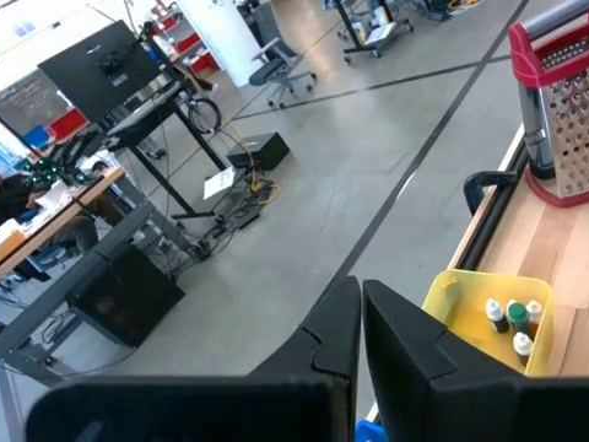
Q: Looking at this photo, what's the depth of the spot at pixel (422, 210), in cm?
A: It's roughly 200.6 centimetres from the lens.
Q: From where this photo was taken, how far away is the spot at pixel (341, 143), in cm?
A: Roughly 311.6 centimetres from the viewpoint.
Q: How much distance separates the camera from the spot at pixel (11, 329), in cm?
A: Looks like 240.4 centimetres.
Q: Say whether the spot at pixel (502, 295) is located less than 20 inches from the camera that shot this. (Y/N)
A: Y
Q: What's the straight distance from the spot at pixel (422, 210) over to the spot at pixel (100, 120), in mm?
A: ~2089 millimetres
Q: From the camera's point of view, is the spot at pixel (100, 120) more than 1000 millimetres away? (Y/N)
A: Y
